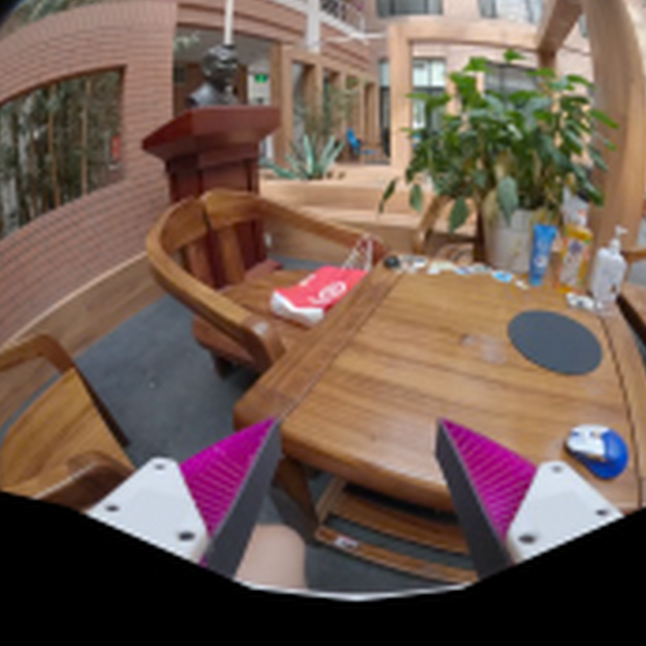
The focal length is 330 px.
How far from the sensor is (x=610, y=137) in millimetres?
998

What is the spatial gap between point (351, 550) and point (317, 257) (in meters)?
2.091

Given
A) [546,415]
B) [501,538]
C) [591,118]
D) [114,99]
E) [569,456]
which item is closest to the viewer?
[501,538]

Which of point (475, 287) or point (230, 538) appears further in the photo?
point (475, 287)

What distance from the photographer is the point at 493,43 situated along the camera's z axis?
2.740 meters

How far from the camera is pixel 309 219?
1150 mm

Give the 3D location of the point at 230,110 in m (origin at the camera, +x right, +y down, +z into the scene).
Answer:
(-0.479, -1.014, 1.310)

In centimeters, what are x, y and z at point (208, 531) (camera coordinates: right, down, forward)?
(-3.4, 5.9, 7.5)

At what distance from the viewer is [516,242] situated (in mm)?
1042

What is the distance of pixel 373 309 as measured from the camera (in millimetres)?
667

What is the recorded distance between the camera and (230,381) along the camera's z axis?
1.394 meters

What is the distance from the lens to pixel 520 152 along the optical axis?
0.970 m

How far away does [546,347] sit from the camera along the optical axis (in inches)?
19.84

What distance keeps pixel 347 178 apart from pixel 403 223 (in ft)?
4.490

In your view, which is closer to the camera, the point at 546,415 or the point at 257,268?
the point at 546,415

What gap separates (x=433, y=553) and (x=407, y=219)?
6.056ft

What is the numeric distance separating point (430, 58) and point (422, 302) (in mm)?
7067

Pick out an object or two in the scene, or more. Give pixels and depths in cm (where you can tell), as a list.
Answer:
- small blue-and-white mouse (595, 448): 28.0 cm
- plant (501, 140): 88.6 cm
- round dark mousepad (557, 339): 51.7 cm
- wooden table (445, 373): 48.9 cm
- buildings (163, 54)
- packet (317, 291): 102.5 cm
